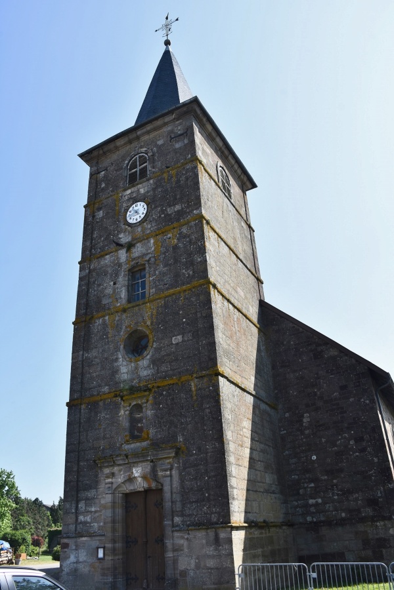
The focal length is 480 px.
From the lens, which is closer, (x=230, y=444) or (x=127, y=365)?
(x=230, y=444)

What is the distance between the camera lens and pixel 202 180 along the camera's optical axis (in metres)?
15.1

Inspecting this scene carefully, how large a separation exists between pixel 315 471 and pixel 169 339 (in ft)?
18.5

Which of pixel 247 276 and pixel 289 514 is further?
pixel 247 276

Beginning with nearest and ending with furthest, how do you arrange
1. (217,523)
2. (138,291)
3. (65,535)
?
(217,523) < (65,535) < (138,291)

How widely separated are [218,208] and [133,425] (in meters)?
7.51

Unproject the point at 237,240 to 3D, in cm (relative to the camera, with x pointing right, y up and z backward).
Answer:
(141, 190, -1688)

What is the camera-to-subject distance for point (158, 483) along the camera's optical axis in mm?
11414

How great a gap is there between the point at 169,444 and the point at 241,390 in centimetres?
250

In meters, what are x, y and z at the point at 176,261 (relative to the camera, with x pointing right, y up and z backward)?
(-0.59, 0.95, -13.77)

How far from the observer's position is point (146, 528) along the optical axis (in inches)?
453

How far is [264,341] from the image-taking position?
52.5 feet

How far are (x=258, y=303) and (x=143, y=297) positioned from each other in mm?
4570

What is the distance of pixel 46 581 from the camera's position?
15.7 feet

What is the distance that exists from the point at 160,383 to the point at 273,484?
4.30 m

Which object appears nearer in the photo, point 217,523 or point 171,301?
point 217,523

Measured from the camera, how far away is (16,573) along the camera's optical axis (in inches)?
178

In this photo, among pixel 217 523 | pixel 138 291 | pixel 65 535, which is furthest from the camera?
pixel 138 291

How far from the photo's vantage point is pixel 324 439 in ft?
45.4

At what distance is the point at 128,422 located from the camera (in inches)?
491

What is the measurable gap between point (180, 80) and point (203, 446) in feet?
49.7

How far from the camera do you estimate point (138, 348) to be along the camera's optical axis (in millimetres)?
13617

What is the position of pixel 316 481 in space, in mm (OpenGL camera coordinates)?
(3342, -5238, -13516)
